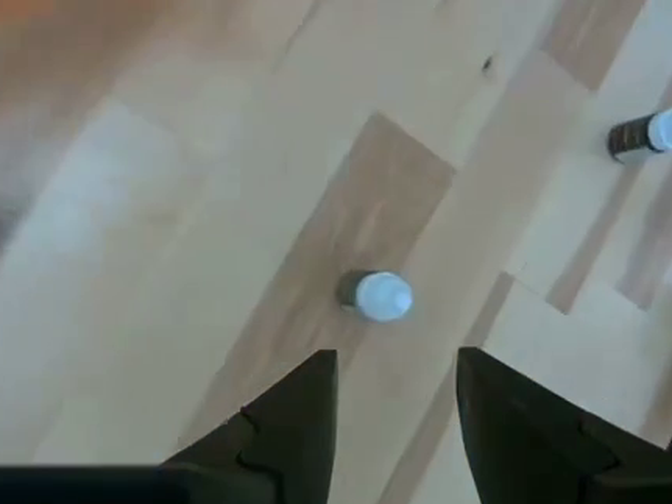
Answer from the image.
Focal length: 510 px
How far forward must the end effector still travel before its fingertips draw level with the white-capped food coloring bottle?
7.4 cm
